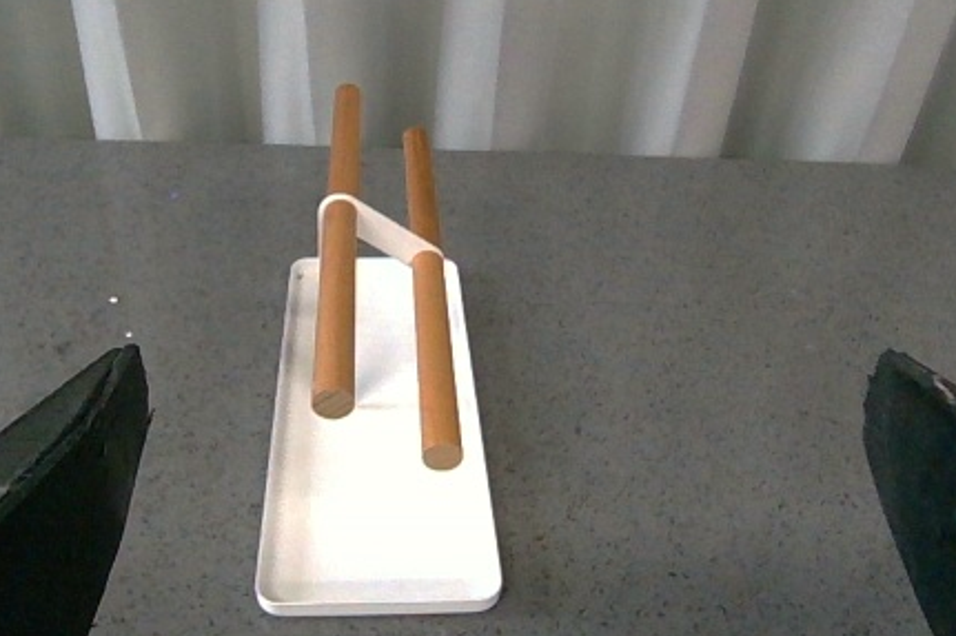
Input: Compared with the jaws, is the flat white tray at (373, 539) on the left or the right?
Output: I'm going with left.
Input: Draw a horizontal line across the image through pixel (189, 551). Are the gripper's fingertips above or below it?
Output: In the image, the gripper's fingertips are above pixel (189, 551).
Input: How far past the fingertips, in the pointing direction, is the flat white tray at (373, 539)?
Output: Looks like 192 mm.
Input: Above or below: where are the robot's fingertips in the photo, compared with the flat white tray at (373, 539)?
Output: The robot's fingertips appear above the flat white tray at (373, 539) in the photo.
